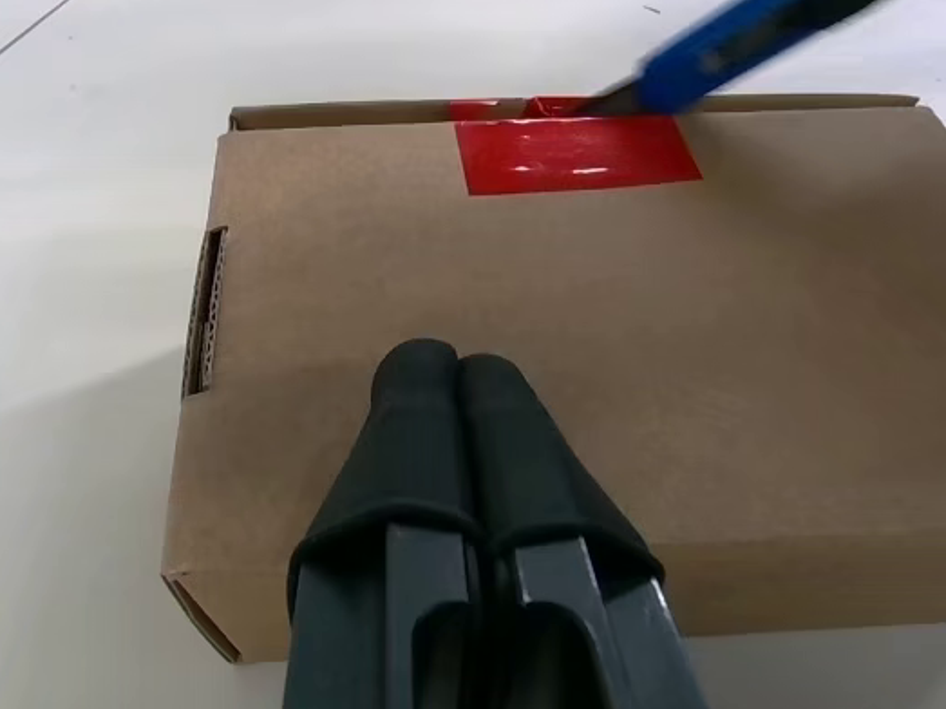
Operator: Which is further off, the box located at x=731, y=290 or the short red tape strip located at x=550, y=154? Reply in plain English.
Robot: Of the box located at x=731, y=290 and the short red tape strip located at x=550, y=154, the more distant from the viewpoint is the short red tape strip.
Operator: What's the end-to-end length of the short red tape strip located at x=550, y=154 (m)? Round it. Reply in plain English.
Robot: The estimated length of the short red tape strip located at x=550, y=154 is 0.05m.
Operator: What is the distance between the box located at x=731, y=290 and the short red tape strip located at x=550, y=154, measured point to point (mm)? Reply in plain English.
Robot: As the crow flies, the box located at x=731, y=290 to the short red tape strip located at x=550, y=154 is 45mm.
